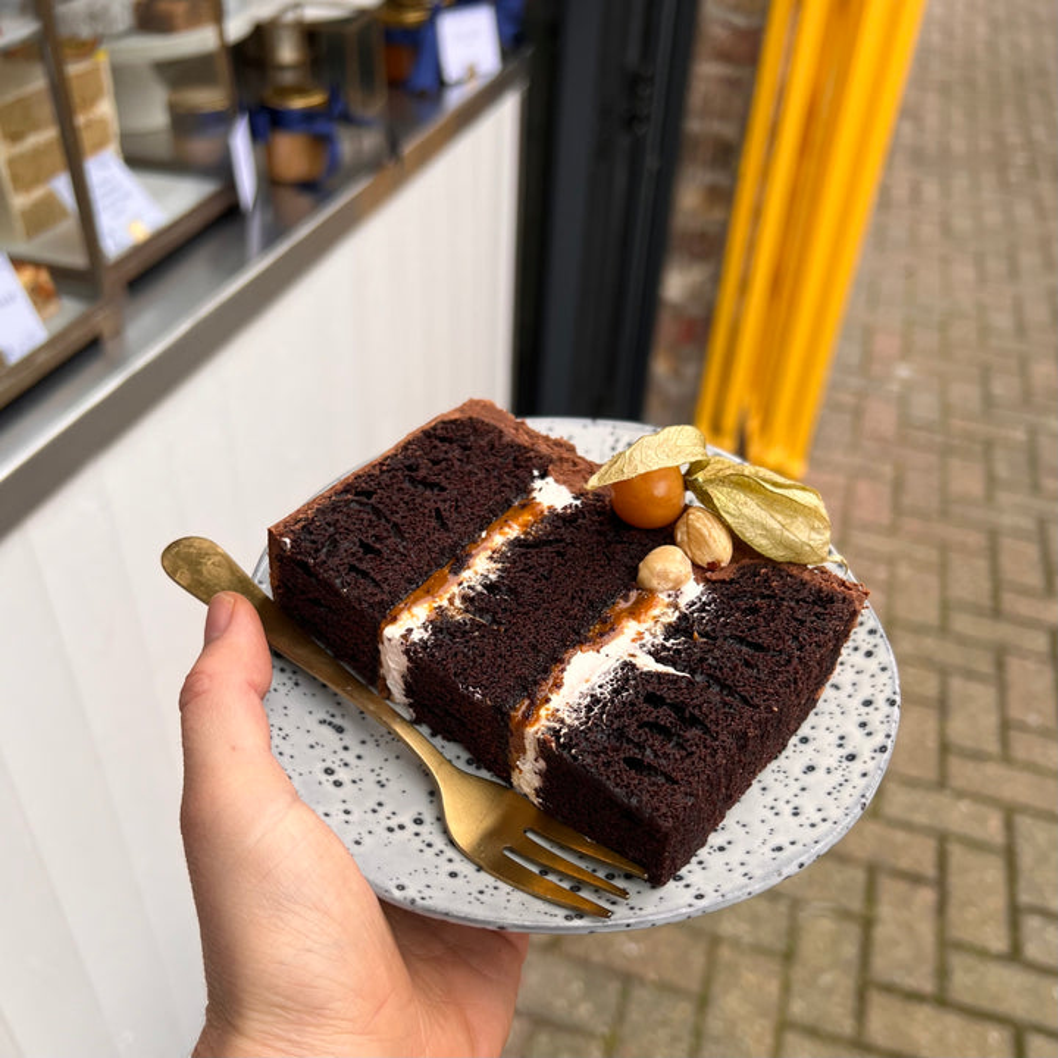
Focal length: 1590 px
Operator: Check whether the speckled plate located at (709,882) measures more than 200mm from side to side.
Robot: No
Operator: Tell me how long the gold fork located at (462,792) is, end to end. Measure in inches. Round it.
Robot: My estimate is 6in.
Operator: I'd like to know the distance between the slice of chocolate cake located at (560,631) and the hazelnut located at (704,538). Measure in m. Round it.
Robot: Just about 0.05m.
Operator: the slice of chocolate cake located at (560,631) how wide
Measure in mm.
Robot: 78mm, roughly.
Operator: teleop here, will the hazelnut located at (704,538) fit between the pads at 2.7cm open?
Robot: Yes
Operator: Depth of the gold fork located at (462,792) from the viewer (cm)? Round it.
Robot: About 40cm from the camera.
